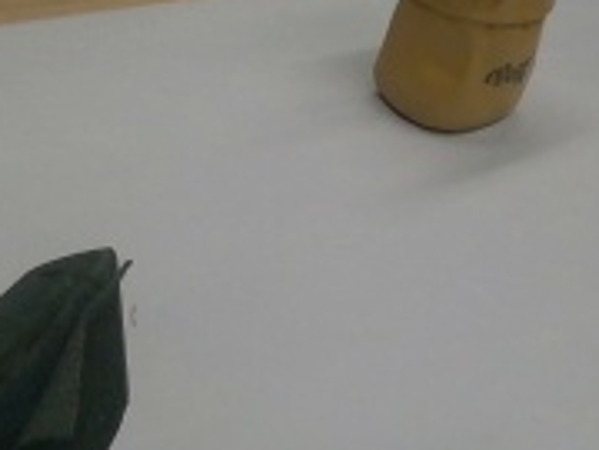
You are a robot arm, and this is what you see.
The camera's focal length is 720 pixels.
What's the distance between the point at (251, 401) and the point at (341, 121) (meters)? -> ~0.189 meters
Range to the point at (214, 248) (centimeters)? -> Depth: 28.4 centimeters.
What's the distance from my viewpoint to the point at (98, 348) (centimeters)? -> It's about 8.1 centimeters away.
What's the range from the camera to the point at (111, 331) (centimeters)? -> Roughly 8.4 centimeters.
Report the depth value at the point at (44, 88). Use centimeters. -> About 36.4 centimeters.
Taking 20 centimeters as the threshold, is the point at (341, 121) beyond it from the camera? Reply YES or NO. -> YES
